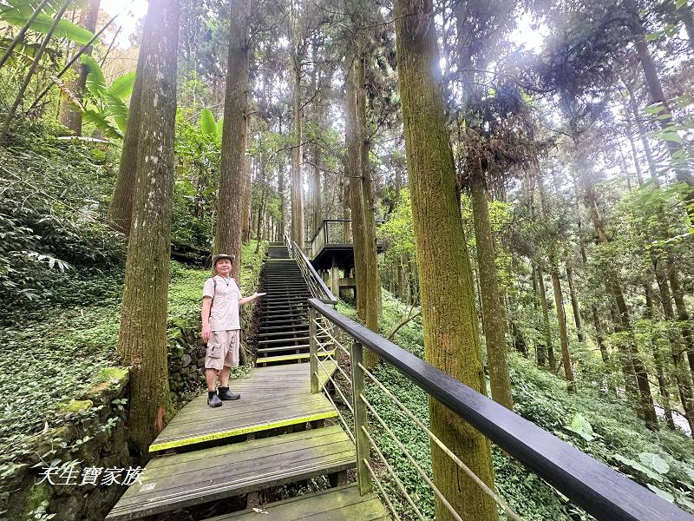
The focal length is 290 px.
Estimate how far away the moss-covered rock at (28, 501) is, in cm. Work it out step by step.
Endpoints: (1, 514), (55, 514)
Real size ≈ 31.5 cm
Apparent size = 55 - 1 = 54 px
Depth = focal length · real size / apparent size = 290 · 31.5 / 54 = 169.2 cm
